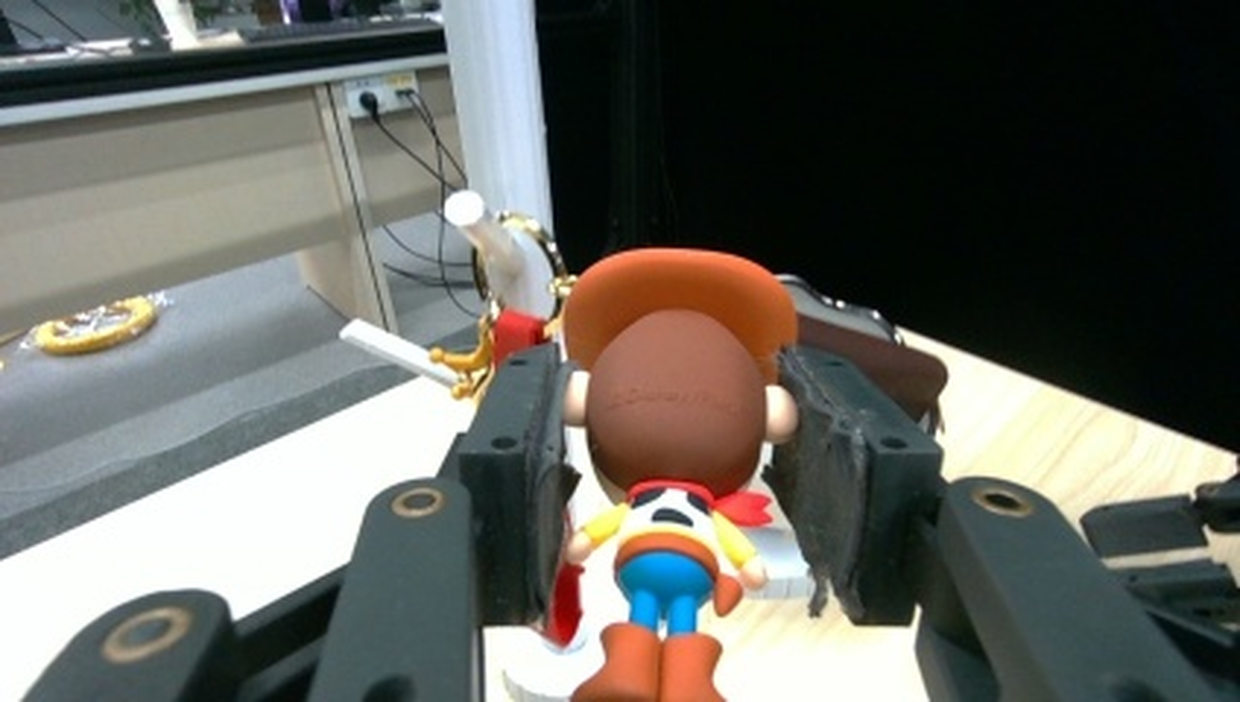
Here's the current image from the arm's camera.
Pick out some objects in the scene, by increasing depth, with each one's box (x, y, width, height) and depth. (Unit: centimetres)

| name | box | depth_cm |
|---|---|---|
| white stand | [442, 0, 111, 231] | 13.4 |
| white power socket | [345, 73, 73, 47] | 144.5 |
| yellow ring | [35, 295, 120, 59] | 172.1 |

